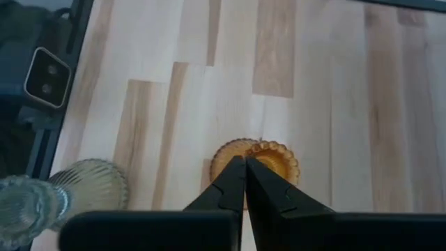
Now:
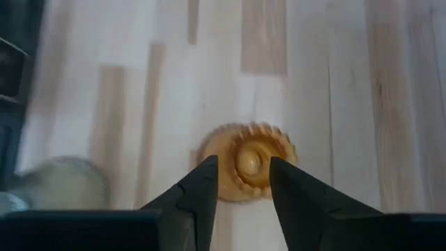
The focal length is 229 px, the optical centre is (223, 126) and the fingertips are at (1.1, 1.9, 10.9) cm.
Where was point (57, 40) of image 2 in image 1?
[94, 57]
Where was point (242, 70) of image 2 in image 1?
[253, 90]
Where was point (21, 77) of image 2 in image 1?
[64, 87]
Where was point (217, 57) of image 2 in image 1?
[231, 77]
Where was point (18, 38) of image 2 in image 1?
[63, 54]
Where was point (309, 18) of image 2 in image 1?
[315, 46]
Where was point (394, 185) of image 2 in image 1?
[386, 200]
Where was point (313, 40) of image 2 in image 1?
[317, 67]
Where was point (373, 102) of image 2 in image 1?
[369, 125]
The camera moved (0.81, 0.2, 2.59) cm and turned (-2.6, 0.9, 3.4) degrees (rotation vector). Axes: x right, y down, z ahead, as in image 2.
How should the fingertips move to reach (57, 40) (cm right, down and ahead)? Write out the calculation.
In image 1: (94, 57)
Lens distortion: small
With the camera's turn undone = (94, 57) rotated by (2.6, -0.9, -3.4) degrees = (83, 53)
Disparity in x = 83 − 57 = 26 px
Pixels from centre = 83 − 223 = -140 px
Depth = (focal length × move right − pixels from centre × move ahead) ÷ disparity = (229 × 0.81 − (-140) × 2.59) ÷ 26 = (185.49 − (-362.6)) ÷ 26 = 548.09 ÷ 26 = 21.1 cm
Right of the camera ≈ -15.5 cm
Down from the camera ≈ -8.0 cm
Offset = (right, down, depth) − fingertips = (-15.5, -8.0, 21.1) − (1.1, 1.9, 10.9) = (-16.6, -9.9, 10.2) cm
Between the fingers? no
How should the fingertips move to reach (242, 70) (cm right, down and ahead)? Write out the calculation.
In image 1: (253, 90)
Lens distortion: small
With the camera's turn undone = (253, 90) rotated by (2.6, -0.9, -3.4) degrees = (247, 78)
Disparity in y = 78 − 70 = 8 px, too small to triangulate
Depth by eye ≈ 21.9 cm
Right of the camera = (x − centre x) × depth ÷ focal length = (242 − 223) × 21.9 ÷ 229 = 1.8 cm
Down from the camera = (y − centre y) × depth ÷ focal length = (70 − 126) × 21.9 ÷ 229 = -5.4 cm
Offset = (right, down, depth) − fingertips = (1.8, -5.4, 21.9) − (1.1, 1.9, 10.9) = (0.7, -7.3, 11.0) cm
Between the fingers? no
